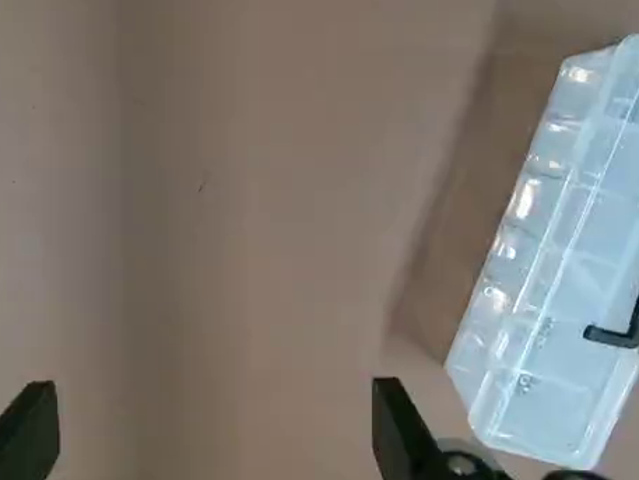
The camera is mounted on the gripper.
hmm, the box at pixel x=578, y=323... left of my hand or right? right
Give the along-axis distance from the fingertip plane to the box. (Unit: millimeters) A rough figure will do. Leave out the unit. 301
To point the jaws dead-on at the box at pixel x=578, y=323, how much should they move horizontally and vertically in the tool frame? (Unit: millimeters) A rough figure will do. 292 right; 94 down
